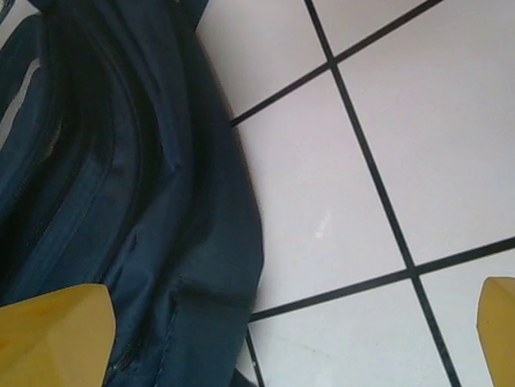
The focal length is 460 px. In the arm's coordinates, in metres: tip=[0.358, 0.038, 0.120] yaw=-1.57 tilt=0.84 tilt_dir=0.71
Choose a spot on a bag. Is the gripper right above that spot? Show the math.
Bag: pixel (79, 158)
Where the gripper would land: (454, 251)
Error right in the picture ≈ -0.155 m
Error up in the picture ≈ 0.043 m
Picture right, in the arm's axes = (cos(yaw), sin(yaw)) = (cos(-1.57), sin(-1.57)) = (0.001, -1.000)
Picture up, in the arm's axes = (-sin(yaw), cos(yaw)) = (1.000, 0.001)
Move = error right × picture right + error up × picture up = -0.155 × (0.001, -1.000) + 0.043 × (1.000, 0.001) = (0.043, 0.155) m
New position = tip + move = (0.358, 0.038) + (0.043, 0.155) = (0.401, 0.193) m
Length of the move = √(0.043² + 0.155²) = 0.161 m
Lined up (within 0.02 m)? 0.161 ≥ 0.02, so no
